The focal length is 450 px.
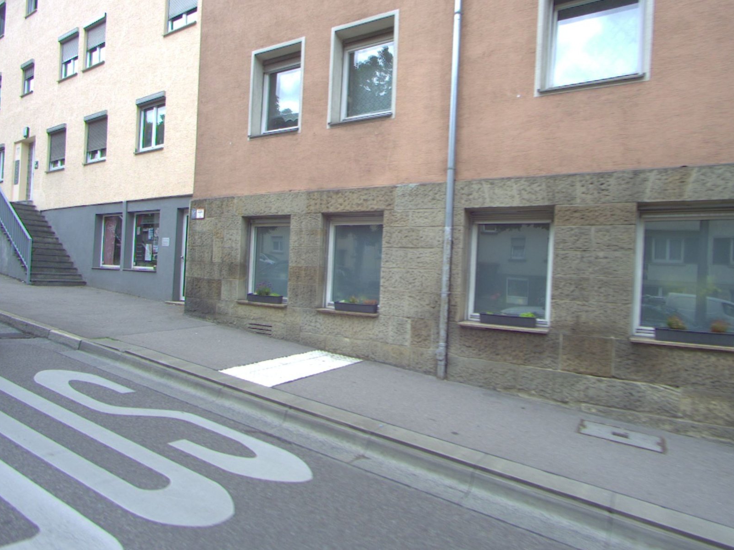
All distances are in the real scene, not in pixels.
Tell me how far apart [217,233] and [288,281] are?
2013 mm

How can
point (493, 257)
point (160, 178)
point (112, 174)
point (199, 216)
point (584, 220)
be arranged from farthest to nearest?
point (112, 174)
point (160, 178)
point (199, 216)
point (493, 257)
point (584, 220)

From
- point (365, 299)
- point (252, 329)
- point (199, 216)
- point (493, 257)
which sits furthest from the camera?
point (199, 216)

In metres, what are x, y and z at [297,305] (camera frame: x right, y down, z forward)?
(-1.19, 0.52, 7.79)

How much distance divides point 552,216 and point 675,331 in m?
1.95

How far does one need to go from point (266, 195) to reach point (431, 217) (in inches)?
129

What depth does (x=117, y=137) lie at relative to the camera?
12939 millimetres

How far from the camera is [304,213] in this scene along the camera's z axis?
777 cm

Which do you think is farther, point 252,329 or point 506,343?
point 252,329

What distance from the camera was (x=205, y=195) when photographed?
9.27m

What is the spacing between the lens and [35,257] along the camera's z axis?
44.9ft

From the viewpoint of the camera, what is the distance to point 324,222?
7649 millimetres

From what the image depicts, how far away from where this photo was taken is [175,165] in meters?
11.2

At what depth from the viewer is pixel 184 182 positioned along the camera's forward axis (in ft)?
36.0

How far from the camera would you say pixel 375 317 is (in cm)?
693

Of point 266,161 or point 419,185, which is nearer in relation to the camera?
point 419,185

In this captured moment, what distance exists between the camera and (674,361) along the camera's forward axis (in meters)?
4.87

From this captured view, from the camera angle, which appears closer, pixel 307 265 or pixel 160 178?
pixel 307 265

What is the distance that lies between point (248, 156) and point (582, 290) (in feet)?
20.6

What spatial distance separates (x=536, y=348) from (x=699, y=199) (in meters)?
2.41

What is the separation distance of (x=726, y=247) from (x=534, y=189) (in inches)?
87.9

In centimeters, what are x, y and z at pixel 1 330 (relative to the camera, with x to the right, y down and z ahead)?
(-448, 66, 575)

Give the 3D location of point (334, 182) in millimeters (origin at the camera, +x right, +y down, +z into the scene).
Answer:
(-524, -1471, 7528)
